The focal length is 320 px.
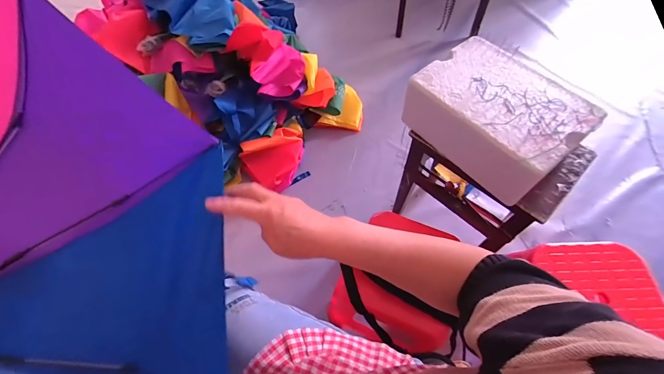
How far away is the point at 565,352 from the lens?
0.687 feet

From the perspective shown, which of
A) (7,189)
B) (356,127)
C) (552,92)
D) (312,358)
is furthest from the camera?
(356,127)

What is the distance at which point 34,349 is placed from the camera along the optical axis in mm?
438

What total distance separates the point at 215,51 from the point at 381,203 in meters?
0.727

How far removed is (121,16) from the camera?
0.980 m

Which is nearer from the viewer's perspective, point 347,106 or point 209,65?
point 209,65

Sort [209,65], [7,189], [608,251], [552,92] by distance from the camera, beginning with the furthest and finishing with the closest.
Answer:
1. [209,65]
2. [608,251]
3. [552,92]
4. [7,189]

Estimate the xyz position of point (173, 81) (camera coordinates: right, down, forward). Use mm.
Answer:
(-514, -340, 1031)

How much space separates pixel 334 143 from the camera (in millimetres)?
1192

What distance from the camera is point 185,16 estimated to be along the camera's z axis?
999 millimetres

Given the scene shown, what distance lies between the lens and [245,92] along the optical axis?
105.8 cm

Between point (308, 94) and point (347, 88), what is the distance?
215 millimetres

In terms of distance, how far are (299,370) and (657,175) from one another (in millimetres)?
1379

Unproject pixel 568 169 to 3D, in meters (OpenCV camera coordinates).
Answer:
(0.475, -0.034, 0.638)

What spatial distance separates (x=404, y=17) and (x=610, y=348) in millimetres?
1448

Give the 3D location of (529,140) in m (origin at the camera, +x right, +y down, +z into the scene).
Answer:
(0.330, -0.078, 0.532)

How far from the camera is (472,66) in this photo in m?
0.615

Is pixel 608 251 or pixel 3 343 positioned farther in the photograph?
pixel 608 251

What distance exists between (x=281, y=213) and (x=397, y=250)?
0.143m

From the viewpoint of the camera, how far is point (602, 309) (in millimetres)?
245

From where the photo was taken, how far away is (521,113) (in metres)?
0.537

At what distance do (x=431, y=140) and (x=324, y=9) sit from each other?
127.6 centimetres

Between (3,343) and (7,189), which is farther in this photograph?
(7,189)
